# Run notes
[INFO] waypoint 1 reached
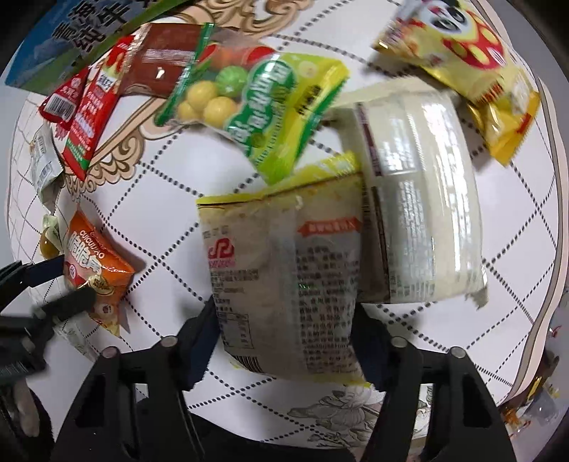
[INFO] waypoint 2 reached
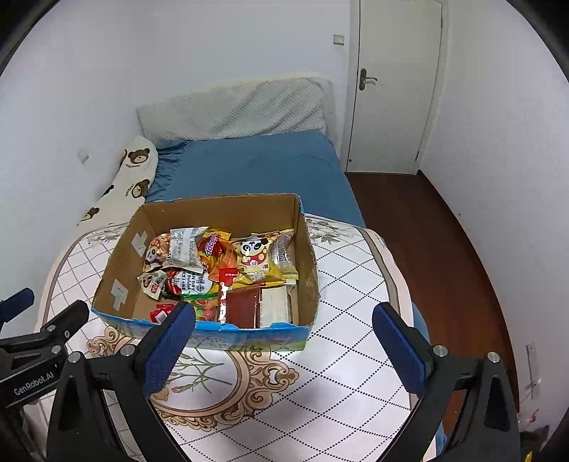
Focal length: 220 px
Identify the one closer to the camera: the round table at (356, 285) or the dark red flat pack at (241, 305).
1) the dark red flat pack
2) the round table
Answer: 1
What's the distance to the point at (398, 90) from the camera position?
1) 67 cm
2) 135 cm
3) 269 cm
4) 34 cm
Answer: 2
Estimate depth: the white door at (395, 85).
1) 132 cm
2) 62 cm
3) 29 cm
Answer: 1
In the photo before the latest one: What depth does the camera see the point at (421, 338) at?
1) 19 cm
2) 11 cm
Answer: 2
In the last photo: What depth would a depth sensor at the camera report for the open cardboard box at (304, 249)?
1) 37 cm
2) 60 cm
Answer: 1
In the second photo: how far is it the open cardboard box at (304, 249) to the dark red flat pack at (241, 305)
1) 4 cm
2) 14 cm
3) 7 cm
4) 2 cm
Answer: 2
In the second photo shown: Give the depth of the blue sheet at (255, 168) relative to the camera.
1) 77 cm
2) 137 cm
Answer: 2
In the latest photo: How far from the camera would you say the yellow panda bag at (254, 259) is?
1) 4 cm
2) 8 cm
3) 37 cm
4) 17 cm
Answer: 3
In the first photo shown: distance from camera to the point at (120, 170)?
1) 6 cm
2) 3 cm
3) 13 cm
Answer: 3
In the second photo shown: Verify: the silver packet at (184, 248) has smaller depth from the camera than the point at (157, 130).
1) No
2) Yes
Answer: 2
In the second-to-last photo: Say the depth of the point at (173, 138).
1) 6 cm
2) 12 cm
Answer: 2
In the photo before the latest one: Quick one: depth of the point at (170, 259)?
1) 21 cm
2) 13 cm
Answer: 2
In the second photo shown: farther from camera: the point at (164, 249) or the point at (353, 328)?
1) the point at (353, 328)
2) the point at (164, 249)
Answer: 2
